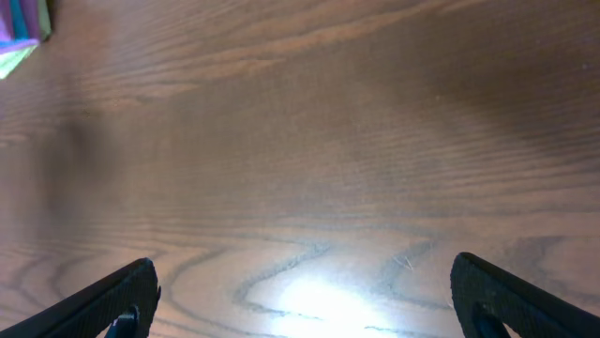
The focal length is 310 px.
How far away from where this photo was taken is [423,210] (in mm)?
236

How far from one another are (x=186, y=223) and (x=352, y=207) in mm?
184

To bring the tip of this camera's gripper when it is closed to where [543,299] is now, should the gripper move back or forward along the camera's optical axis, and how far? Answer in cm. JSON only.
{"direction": "back", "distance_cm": 3.2}

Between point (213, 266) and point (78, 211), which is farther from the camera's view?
point (78, 211)

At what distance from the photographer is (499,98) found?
222 millimetres

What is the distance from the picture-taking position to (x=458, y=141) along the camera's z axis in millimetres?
230

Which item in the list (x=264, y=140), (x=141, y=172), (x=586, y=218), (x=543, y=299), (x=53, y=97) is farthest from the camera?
(x=53, y=97)

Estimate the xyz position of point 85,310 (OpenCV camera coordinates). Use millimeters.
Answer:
(-49, 33, 69)

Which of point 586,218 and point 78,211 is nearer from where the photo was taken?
point 586,218

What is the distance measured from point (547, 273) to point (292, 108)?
231 millimetres

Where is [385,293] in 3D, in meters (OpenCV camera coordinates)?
(0.070, 0.100, 0.241)

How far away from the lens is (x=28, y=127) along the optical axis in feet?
1.566

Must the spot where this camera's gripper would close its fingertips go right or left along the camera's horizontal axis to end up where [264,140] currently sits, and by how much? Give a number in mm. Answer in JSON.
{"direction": "left", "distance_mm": 32}

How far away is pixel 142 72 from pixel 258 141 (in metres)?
0.198

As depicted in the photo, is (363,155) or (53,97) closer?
(363,155)

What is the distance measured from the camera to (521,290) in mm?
67

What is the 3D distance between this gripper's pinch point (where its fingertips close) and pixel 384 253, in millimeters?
169

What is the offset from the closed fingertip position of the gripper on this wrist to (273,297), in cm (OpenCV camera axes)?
(-2.2, 8.4, 18.5)

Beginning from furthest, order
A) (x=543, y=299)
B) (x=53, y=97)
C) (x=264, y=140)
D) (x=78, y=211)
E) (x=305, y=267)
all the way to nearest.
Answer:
(x=53, y=97) → (x=78, y=211) → (x=264, y=140) → (x=305, y=267) → (x=543, y=299)

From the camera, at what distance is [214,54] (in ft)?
1.104

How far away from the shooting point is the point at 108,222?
0.380 meters

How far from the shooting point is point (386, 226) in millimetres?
246

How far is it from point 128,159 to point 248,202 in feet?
0.604

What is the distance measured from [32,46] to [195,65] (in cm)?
34.9

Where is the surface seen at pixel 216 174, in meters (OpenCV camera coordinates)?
(-0.085, 0.007, 0.320)

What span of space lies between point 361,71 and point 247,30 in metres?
0.137

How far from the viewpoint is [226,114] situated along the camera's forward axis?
32.2 cm
